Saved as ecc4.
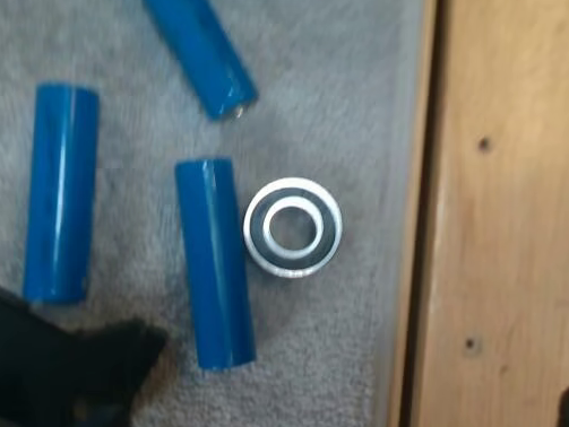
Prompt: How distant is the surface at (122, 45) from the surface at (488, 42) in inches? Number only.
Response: 4.7

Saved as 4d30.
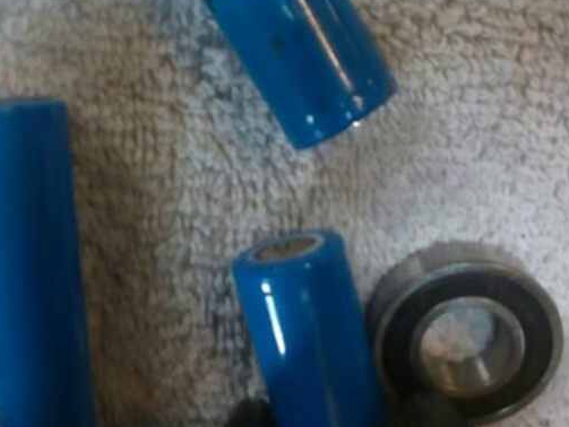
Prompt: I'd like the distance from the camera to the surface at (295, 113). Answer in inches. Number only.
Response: 3.7

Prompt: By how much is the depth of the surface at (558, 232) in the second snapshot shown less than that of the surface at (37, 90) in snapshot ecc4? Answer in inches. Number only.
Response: 3.6

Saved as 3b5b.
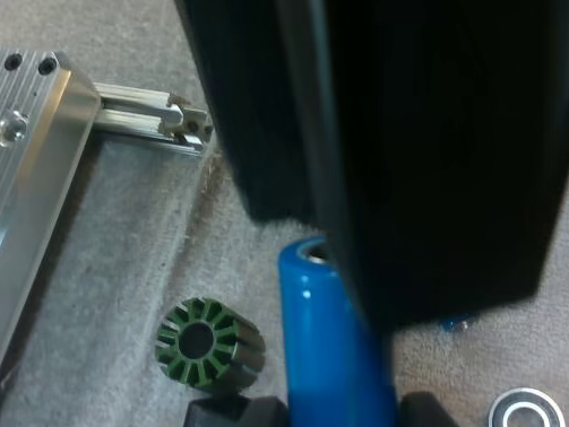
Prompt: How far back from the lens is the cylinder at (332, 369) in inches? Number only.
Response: 3.4

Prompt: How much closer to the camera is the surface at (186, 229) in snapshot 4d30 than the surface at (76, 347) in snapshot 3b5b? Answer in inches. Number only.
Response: 9.9

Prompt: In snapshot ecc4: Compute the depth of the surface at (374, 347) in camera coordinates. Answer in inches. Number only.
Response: 8.7

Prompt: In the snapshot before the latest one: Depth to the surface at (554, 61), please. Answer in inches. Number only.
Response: 4.2

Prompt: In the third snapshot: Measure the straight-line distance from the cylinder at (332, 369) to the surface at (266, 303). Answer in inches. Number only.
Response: 10.1

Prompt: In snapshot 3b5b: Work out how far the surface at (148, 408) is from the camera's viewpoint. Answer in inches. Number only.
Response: 13.3

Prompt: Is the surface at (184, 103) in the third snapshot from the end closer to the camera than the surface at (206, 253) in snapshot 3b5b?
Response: yes

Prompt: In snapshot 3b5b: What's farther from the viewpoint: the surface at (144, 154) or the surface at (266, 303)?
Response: surface at (144, 154)

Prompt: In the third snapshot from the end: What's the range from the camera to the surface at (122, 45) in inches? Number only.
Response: 8.6

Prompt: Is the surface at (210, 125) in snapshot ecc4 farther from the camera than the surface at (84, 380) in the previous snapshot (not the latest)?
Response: yes

